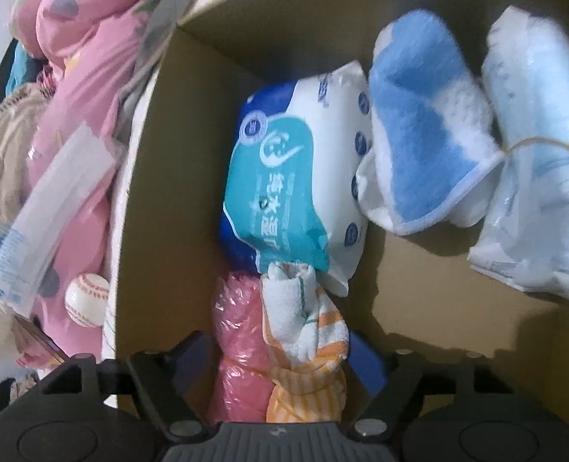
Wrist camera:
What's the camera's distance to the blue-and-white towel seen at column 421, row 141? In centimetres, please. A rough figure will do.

roughly 11 cm

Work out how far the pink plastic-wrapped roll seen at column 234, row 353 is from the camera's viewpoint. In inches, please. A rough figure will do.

roughly 7 in

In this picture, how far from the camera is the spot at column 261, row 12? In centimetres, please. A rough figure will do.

roughly 14 cm

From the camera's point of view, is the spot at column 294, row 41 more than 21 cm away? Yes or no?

no

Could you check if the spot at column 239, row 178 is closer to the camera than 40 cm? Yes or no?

yes

